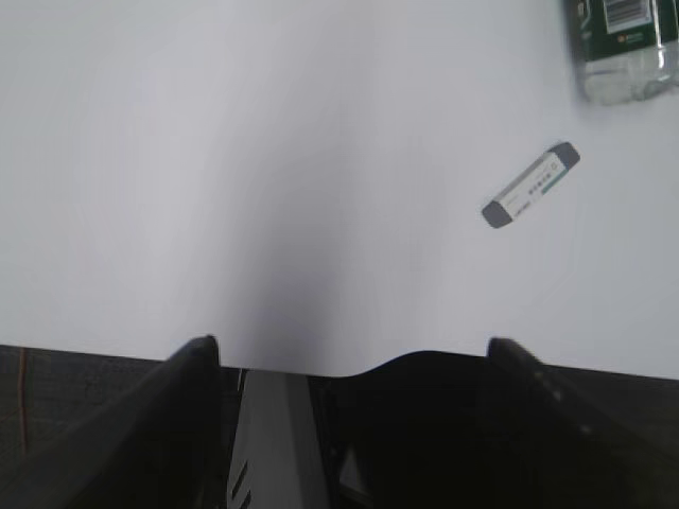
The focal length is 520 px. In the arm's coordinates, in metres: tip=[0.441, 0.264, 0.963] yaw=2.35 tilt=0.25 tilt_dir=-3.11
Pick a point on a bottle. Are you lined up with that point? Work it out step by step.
Bottle: at (628, 36)
Going straight down, the gripper lands at: (290, 235)
Offset right in the image ≈ 0.172 m
Offset up in the image ≈ 0.109 m
Image right, in the arm's axes = (cos(yaw), sin(yaw)) = (cos(2.35), sin(2.35)) = (-0.703, 0.711)
Image up, in the arm's axes = (-sin(yaw), cos(yaw)) = (-0.711, -0.703)
Move = offset right * image right + offset up * image up = 0.172 * (-0.703, 0.711) + 0.109 * (-0.711, -0.703) = (-0.198, 0.046) m
Goal = tip + move = (0.441, 0.264) + (-0.198, 0.046) = (0.243, 0.310) m
Length of the move = sqrt((-0.198)^2 + 0.046^2) = 0.203 m
Lined up (within 0.02 m)? 0.203 >= 0.02, so no
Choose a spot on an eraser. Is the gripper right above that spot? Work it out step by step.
Eraser: at (550, 169)
Going straight down, the gripper lands at: (290, 235)
Offset right in the image ≈ 0.156 m
Offset up in the image ≈ 0.038 m
Image right, in the arm's axes = (cos(yaw), sin(yaw)) = (cos(2.35), sin(2.35)) = (-0.703, 0.711)
Image up, in the arm's axes = (-sin(yaw), cos(yaw)) = (-0.711, -0.703)
Move = offset right * image right + offset up * image up = 0.156 * (-0.703, 0.711) + 0.038 * (-0.711, -0.703) = (-0.137, 0.084) m
Goal = tip + move = (0.441, 0.264) + (-0.137, 0.084) = (0.304, 0.348) m
Length of the move = sqrt((-0.137)^2 + 0.084^2) = 0.161 m
Lined up (within 0.02 m)? 0.161 >= 0.02, so no
